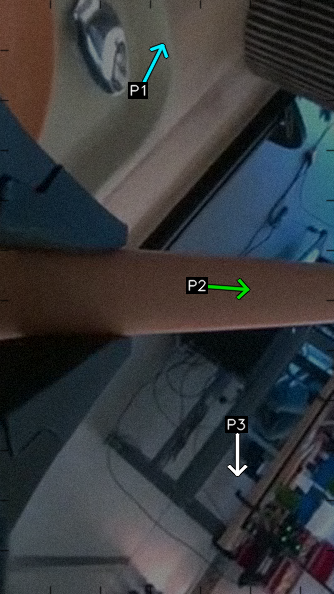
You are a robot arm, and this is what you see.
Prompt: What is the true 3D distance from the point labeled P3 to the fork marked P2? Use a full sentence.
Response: The estimated distance from the fork marked P2 to the point labeled P3 is 3789 mm.

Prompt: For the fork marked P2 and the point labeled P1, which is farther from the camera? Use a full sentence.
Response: In this photo, of the fork marked P2 and the point labeled P1, the more distant one is the point labeled P1.

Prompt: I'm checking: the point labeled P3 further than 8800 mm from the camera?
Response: No.

